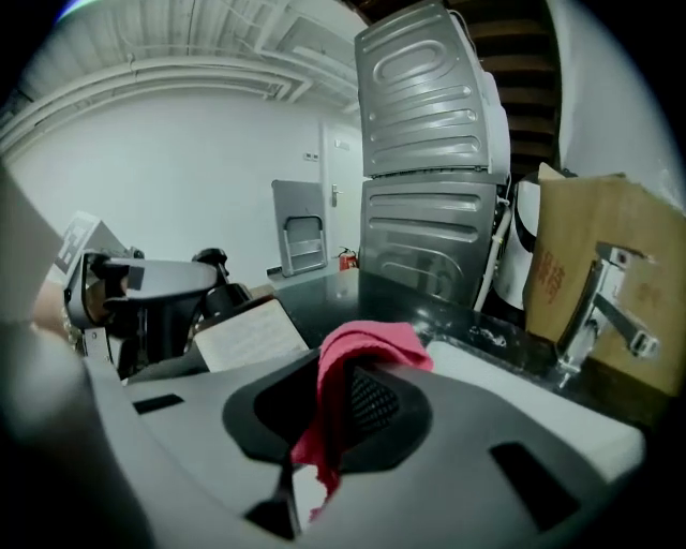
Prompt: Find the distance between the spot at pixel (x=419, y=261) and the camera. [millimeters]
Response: 545 millimeters

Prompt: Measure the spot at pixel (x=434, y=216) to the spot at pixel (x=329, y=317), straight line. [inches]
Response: 18.5 inches

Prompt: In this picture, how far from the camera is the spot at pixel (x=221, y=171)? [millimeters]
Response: 1325 millimeters

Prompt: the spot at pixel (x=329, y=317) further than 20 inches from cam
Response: no

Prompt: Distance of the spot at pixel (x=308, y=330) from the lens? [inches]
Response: 8.8 inches

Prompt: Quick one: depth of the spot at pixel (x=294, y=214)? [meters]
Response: 1.787 meters

